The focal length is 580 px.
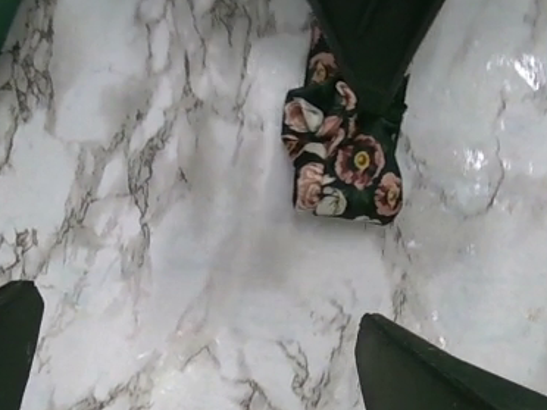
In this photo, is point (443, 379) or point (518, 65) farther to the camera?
point (518, 65)

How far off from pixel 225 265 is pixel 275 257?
24 mm

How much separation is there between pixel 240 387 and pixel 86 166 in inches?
5.19

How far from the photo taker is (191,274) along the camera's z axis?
27.6cm

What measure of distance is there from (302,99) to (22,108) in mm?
137

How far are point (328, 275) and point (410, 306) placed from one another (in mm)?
41

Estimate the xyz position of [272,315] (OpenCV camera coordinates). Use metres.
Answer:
(-0.001, 0.053, 0.275)

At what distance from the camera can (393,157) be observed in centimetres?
25.5

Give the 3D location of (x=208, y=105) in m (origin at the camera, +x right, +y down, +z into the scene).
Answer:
(-0.032, -0.047, 0.279)

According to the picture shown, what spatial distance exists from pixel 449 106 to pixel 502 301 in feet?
0.306

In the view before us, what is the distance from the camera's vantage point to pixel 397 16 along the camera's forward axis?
237 millimetres

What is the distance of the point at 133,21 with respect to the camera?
28.0 centimetres

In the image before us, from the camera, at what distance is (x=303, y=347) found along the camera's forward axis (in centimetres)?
27.4

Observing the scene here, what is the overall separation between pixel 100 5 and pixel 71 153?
0.240ft

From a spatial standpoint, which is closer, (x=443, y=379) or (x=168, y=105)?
(x=443, y=379)

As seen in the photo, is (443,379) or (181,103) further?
(181,103)

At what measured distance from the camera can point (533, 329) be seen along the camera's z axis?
27.5cm

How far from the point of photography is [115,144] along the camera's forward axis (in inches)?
10.95

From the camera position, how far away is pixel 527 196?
0.908 ft

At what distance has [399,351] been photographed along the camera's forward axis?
0.390 feet

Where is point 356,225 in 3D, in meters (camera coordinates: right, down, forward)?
(0.038, 0.010, 0.276)
